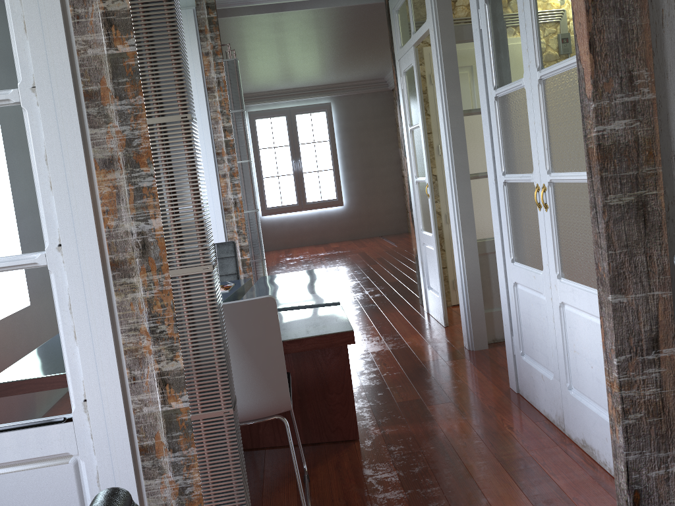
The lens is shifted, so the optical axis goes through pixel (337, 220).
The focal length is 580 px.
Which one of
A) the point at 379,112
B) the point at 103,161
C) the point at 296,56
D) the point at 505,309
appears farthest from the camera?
the point at 379,112

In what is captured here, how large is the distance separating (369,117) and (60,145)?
10011mm

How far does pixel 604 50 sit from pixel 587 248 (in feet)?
3.09

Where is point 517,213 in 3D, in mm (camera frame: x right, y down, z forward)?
(889, -33, 2889)

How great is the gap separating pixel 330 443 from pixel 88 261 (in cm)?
174

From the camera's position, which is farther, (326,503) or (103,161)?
(326,503)

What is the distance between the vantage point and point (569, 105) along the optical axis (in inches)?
88.4

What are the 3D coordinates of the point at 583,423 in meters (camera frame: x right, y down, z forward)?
(1.03, 0.85, 2.45)

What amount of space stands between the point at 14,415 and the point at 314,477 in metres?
1.36

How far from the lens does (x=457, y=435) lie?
275 centimetres

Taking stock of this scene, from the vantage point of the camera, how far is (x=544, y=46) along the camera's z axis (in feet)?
7.81

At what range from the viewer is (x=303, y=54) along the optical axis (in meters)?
8.08

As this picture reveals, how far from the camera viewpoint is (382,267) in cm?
771

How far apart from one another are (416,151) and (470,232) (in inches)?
45.7

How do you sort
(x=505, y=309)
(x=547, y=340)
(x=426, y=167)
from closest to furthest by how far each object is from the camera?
(x=547, y=340) → (x=505, y=309) → (x=426, y=167)

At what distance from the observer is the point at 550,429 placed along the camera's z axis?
106 inches

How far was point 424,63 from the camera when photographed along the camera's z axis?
505 centimetres

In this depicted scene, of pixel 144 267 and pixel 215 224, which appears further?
pixel 215 224

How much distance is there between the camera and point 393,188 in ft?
37.5

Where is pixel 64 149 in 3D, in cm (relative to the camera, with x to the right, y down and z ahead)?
(-71, -18, 152)

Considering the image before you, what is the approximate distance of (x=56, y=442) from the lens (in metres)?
1.58

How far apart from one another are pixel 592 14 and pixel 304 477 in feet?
6.82

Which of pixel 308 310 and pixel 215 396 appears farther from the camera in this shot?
pixel 308 310
